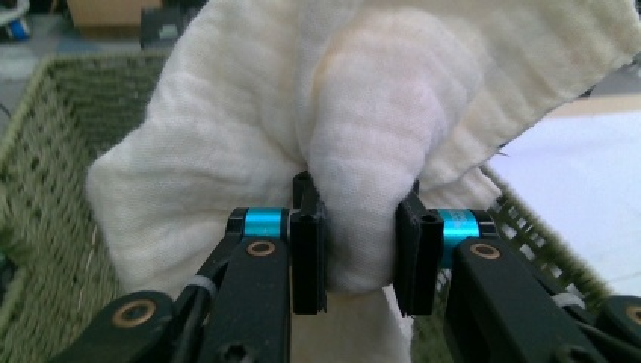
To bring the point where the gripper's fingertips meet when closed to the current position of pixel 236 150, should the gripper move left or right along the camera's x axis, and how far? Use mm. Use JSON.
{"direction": "left", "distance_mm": 39}

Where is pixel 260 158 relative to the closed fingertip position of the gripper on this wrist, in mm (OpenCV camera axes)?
(-31, -14, 1)

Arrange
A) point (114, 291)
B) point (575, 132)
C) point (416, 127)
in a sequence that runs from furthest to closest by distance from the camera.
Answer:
point (575, 132)
point (114, 291)
point (416, 127)

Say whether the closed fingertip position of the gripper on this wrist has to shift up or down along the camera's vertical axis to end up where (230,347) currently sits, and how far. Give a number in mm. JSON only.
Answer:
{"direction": "down", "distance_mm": 17}

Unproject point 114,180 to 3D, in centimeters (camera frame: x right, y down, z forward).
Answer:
(-6.2, 0.0, 9.8)

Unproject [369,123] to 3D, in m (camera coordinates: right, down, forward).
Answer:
(0.014, -0.015, 0.089)

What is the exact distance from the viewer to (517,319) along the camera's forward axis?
0.052m

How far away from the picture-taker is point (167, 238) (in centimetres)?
10.8

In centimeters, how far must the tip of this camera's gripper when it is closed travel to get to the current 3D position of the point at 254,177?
3.4

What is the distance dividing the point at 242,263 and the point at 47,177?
21.1cm

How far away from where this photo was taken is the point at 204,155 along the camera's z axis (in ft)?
0.341

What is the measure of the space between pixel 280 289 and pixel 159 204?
64 millimetres

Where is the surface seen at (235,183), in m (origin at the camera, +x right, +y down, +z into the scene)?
(-0.029, 0.001, 0.111)

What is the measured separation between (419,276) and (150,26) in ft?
5.227

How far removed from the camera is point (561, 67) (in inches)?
3.84

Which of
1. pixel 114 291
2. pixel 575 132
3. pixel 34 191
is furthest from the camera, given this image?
pixel 575 132

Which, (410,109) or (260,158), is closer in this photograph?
(410,109)

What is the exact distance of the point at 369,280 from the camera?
8.8cm

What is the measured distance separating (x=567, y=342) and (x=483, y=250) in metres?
0.025

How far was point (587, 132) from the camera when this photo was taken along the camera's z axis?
46.1 centimetres

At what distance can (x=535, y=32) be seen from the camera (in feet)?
0.316

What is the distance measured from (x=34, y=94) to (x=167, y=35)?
127.5cm

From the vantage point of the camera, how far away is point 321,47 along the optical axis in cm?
9.8

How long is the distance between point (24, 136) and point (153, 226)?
0.484ft

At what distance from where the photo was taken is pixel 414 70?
0.092 metres

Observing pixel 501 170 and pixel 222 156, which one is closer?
pixel 222 156

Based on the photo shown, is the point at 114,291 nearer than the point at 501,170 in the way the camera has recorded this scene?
Yes
